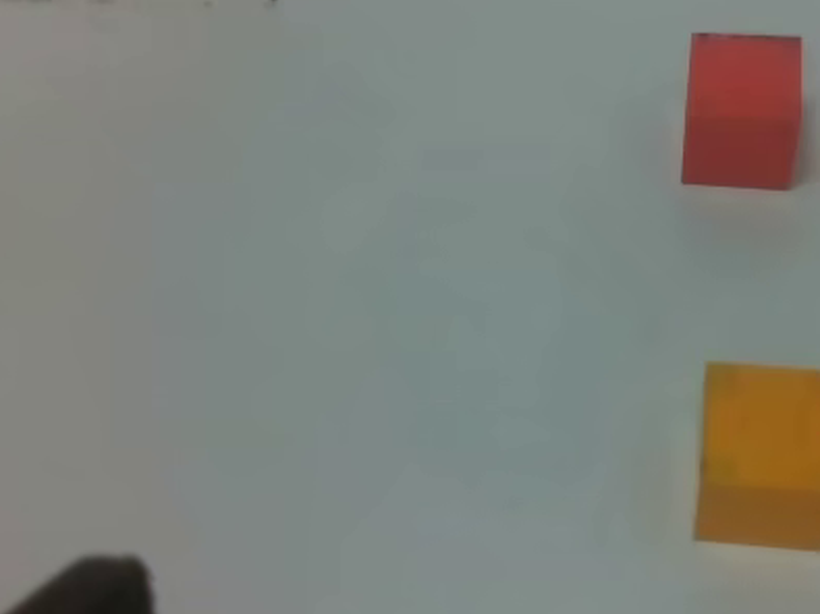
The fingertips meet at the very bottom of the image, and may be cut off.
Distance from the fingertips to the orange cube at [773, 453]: 10 in.
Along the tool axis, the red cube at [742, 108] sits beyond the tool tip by 13 in.
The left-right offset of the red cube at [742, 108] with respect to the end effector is 3 in to the right.
